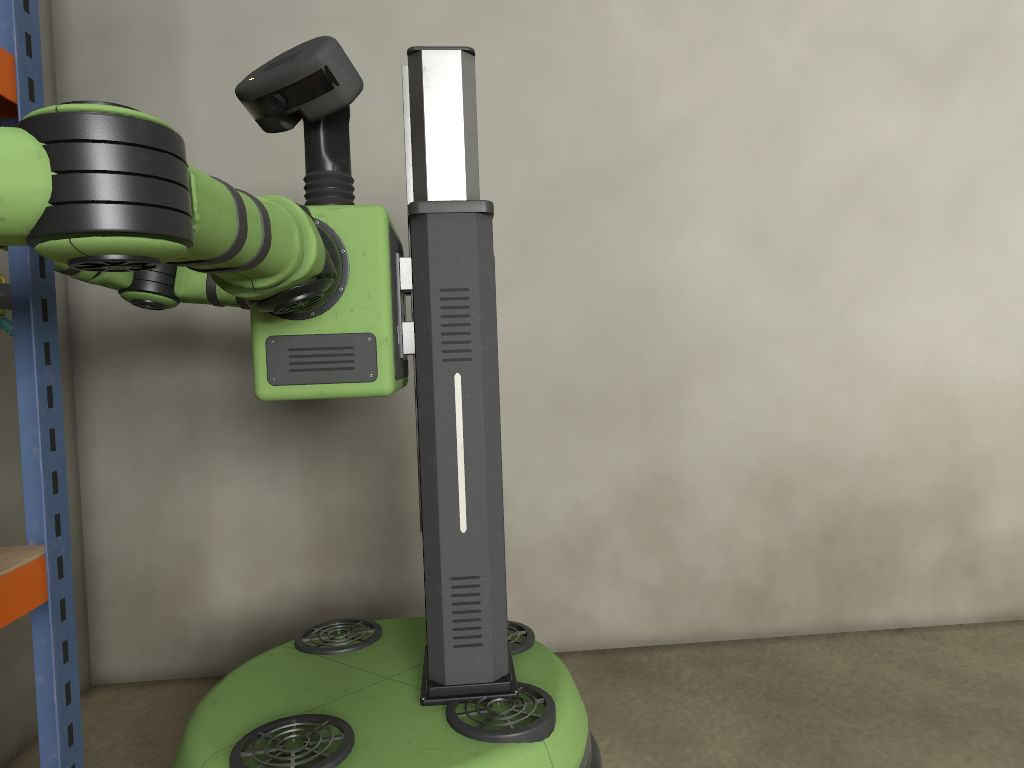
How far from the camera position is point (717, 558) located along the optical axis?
163.0 cm

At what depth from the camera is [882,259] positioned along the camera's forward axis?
163.7 cm

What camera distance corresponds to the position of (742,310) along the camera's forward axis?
5.294 ft

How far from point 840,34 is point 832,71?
0.086 m

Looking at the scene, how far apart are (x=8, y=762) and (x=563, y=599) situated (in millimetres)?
1080

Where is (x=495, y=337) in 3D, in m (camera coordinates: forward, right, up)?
(0.912, -0.021, 0.060)

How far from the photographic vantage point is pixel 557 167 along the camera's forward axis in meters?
1.566

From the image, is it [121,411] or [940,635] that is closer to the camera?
[121,411]

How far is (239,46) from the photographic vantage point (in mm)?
1500

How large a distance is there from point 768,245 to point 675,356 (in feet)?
1.097

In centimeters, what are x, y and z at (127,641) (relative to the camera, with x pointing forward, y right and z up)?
(152.6, -83.5, -55.9)

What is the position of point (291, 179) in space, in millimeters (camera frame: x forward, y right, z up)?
(1519, -477, 442)

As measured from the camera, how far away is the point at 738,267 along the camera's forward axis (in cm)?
160.9

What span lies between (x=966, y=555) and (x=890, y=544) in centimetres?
19.4

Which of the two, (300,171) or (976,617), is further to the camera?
(976,617)

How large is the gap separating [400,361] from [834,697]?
1.088 m

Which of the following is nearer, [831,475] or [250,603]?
[250,603]

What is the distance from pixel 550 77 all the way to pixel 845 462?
1.114 metres

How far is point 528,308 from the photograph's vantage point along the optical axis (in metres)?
1.572

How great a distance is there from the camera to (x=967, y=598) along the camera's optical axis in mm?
1686

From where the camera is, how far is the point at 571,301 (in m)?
1.580
